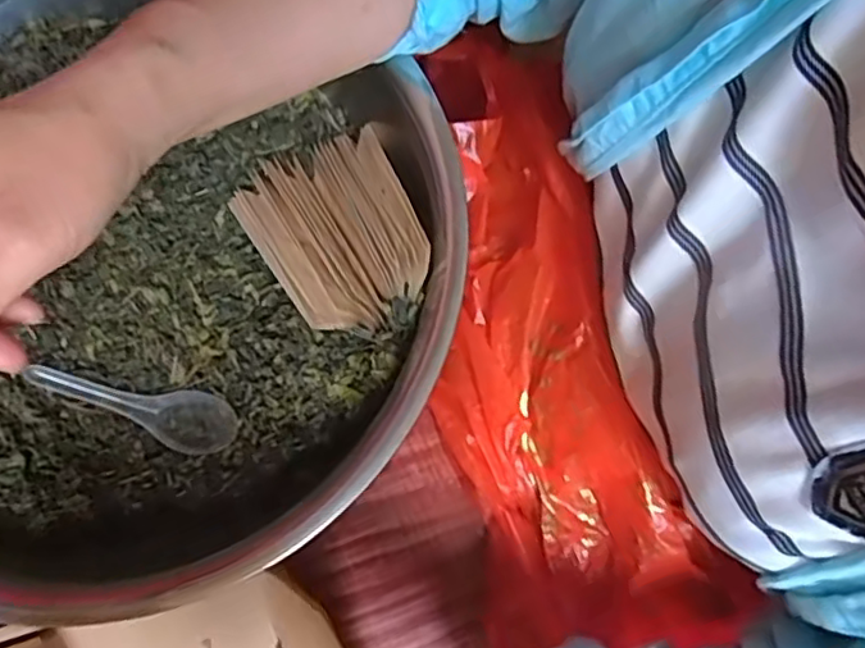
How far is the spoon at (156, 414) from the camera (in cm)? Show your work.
Edges: (25, 381), (237, 416)
Actual size parallel to the image plane ≈ 11.7 cm
Apparent size = sqrt((237 - 25)^2 + (416 - 381)^2) = 215 px
Focal length ≈ 740 px
Distance from the camera = focal length * actual size / apparent size = 740 * 11.7 / 215 = 40.3 cm
